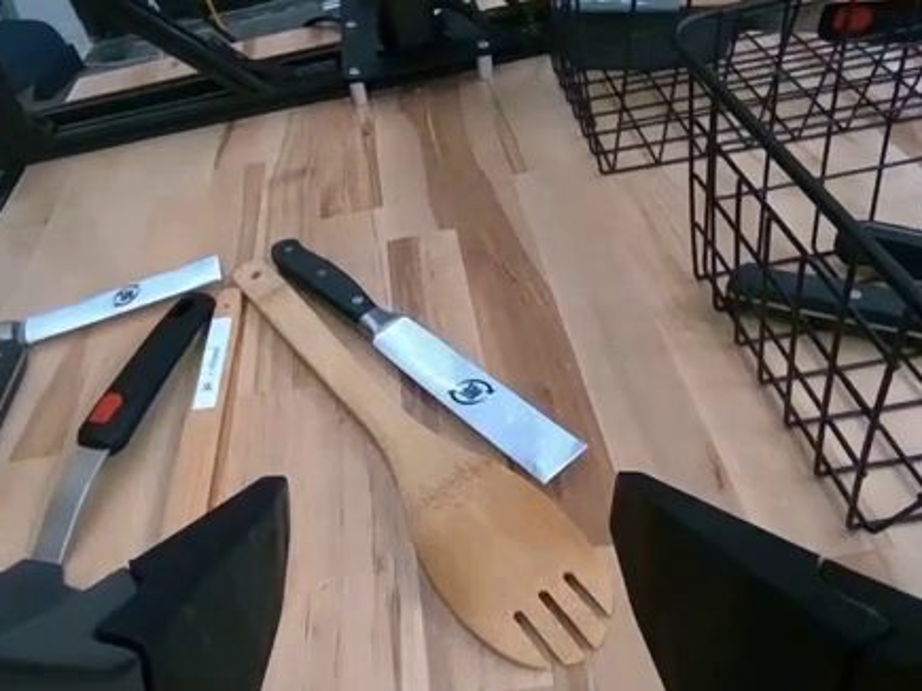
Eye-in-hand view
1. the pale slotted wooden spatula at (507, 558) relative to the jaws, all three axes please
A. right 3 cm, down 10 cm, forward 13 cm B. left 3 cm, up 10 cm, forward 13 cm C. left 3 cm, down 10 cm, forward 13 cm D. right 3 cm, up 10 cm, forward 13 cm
A
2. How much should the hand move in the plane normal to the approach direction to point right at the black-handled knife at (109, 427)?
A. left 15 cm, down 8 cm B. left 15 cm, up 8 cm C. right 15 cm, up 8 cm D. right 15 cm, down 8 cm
A
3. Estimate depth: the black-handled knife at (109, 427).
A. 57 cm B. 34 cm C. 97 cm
B
